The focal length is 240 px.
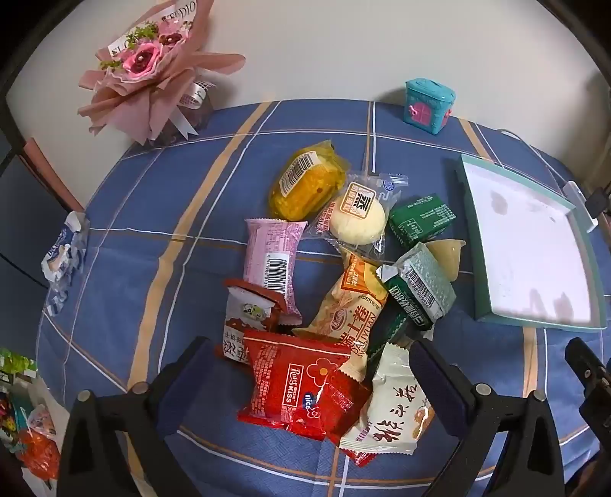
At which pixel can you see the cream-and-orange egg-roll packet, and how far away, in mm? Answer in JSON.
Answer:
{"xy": [351, 310], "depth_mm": 170}

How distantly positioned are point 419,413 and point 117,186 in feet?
2.061

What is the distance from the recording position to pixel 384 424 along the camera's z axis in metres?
0.135

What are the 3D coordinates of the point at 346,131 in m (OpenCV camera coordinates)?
(0.061, -0.222, 0.330)

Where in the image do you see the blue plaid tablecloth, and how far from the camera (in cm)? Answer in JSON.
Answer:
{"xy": [164, 199], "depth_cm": 30.9}

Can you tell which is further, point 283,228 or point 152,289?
point 152,289

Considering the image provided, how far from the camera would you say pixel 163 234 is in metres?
0.276

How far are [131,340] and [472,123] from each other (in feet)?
2.340

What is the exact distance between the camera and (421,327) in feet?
0.564

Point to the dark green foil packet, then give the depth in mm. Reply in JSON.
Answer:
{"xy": [420, 220], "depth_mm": 215}

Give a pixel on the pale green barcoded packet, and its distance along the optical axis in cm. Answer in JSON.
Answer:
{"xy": [424, 285], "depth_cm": 16.8}

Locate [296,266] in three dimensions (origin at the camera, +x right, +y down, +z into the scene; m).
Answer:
(-0.013, -0.002, 0.234)

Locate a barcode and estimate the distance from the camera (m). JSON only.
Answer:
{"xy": [273, 256], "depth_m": 0.202}

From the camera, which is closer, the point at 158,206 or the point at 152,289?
the point at 152,289

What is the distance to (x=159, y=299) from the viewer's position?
23.2cm

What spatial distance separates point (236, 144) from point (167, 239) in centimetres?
20.2

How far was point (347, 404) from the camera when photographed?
0.162m

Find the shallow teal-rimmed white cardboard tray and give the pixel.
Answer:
[565,268]

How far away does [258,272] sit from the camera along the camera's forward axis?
19.8 centimetres

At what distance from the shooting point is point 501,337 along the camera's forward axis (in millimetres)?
173

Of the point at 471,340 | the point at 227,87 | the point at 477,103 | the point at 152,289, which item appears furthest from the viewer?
the point at 227,87

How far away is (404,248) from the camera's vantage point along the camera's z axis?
22.3cm

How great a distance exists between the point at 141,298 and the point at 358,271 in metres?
0.255
